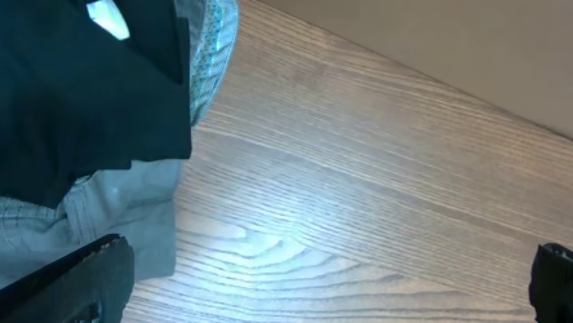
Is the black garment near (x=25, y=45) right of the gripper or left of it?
Confirmed: left.
